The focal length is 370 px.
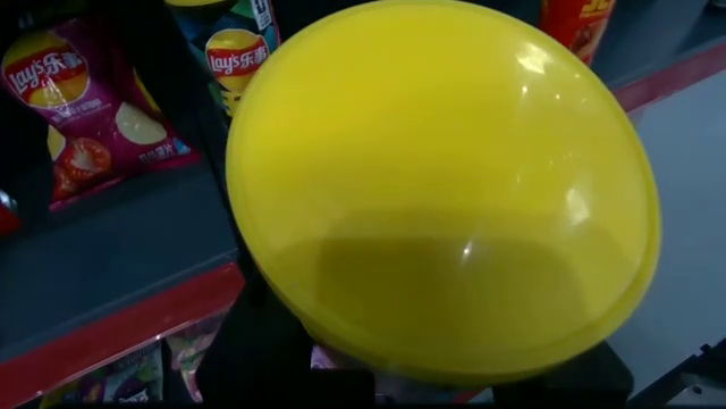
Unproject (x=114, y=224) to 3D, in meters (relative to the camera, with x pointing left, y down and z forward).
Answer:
(0.265, 0.013, 0.384)

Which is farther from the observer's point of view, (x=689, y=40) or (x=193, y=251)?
(x=689, y=40)

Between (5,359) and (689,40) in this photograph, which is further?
(689,40)

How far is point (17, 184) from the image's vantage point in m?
0.435

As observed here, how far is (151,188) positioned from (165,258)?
120mm

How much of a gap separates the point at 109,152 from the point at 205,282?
0.201m

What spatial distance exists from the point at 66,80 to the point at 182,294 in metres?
0.256

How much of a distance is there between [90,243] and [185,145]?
5.72 inches

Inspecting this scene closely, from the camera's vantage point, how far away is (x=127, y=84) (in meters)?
0.421

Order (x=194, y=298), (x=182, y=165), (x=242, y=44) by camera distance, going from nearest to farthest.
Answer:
1. (x=242, y=44)
2. (x=194, y=298)
3. (x=182, y=165)

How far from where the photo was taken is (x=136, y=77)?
0.438m

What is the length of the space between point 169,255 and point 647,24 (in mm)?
740

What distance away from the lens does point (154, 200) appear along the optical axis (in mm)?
403

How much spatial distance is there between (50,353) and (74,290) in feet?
0.181

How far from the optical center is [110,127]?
0.390 m

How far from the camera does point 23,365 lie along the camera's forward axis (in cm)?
29.2

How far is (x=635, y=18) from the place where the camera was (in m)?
0.580

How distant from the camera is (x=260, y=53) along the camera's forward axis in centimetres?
25.3

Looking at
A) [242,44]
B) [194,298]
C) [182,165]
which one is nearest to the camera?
[242,44]

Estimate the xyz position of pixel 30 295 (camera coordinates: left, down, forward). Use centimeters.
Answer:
(30.5, 7.6, 33.0)

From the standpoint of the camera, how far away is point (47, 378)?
0.981ft

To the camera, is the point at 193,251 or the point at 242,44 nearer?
the point at 242,44

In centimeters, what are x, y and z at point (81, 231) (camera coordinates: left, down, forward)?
(29.9, 2.0, 38.3)
